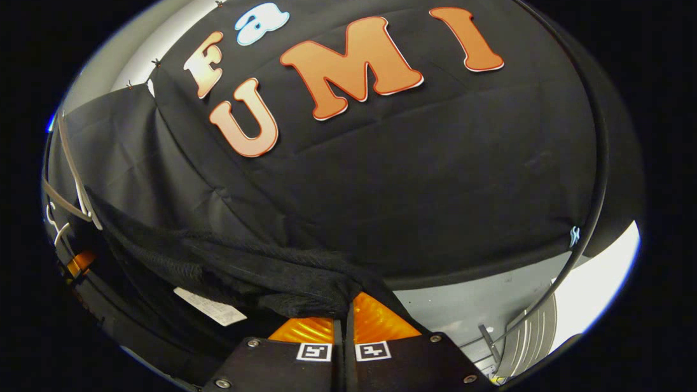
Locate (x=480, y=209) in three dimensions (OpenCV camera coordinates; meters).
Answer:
(0.549, 0.065, 0.712)

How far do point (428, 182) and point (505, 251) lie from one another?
28.01 inches

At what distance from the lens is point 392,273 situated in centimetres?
104.8

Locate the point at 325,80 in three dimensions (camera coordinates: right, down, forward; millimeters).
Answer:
(-67, -413, 542)

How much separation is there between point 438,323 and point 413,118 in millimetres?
1179

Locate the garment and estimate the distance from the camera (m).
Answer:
[234,272], 0.117 m

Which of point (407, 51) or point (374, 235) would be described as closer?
point (407, 51)

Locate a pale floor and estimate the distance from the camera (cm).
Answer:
[470,307], 83.9 cm

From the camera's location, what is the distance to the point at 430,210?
2.483 ft

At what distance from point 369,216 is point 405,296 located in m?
0.730

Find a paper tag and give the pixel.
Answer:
[209,307]

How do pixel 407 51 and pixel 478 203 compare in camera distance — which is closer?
pixel 407 51

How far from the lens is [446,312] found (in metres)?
0.893

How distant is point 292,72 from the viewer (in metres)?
0.538

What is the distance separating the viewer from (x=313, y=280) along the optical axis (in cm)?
11.8

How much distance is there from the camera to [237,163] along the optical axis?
2.614 feet

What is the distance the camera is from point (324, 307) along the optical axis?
0.334ft

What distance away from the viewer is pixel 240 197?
2.991 feet

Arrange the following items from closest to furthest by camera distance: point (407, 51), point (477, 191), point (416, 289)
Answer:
1. point (407, 51)
2. point (477, 191)
3. point (416, 289)

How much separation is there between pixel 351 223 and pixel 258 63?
815 mm
